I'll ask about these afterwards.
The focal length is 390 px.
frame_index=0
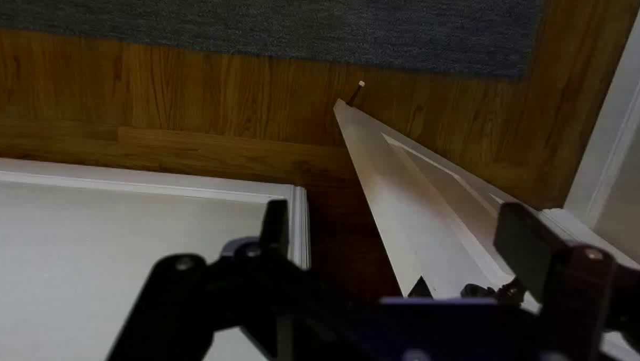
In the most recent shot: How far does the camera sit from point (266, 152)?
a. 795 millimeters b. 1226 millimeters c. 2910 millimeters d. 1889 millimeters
b

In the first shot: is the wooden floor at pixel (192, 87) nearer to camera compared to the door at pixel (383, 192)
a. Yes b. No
b

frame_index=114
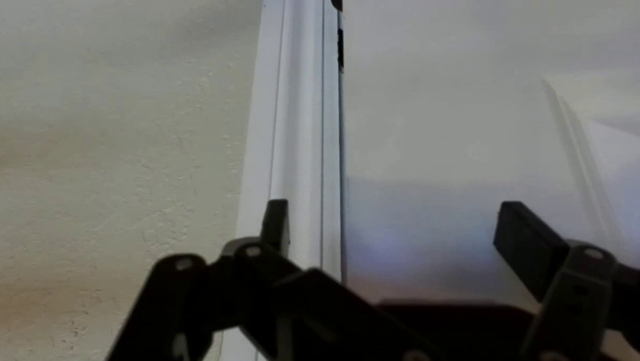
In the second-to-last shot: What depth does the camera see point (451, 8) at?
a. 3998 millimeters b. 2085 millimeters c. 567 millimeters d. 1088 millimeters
d

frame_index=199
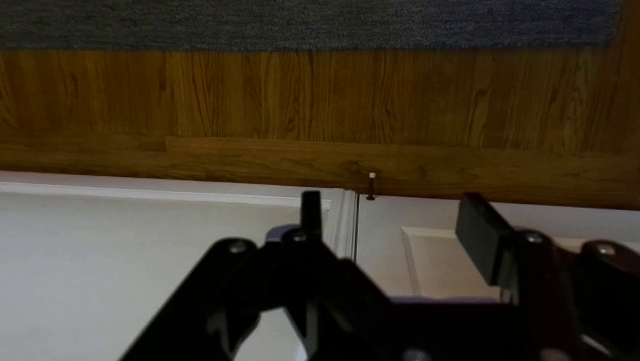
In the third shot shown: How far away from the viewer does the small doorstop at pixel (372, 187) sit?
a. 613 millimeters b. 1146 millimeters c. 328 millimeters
b

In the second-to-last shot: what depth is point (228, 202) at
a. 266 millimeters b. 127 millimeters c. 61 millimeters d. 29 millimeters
a

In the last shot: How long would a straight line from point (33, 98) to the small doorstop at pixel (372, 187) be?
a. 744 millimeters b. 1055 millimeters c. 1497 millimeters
b

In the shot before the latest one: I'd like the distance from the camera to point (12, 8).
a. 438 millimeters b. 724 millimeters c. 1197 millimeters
a

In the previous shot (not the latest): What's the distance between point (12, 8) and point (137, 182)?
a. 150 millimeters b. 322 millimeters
b

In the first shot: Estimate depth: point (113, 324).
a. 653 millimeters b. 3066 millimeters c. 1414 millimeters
a

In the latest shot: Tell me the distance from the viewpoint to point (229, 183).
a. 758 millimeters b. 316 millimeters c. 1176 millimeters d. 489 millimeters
c

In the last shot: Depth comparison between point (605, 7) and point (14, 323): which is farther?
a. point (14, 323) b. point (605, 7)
b

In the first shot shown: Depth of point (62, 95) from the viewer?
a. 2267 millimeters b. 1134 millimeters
b

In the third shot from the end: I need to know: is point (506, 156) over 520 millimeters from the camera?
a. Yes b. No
a

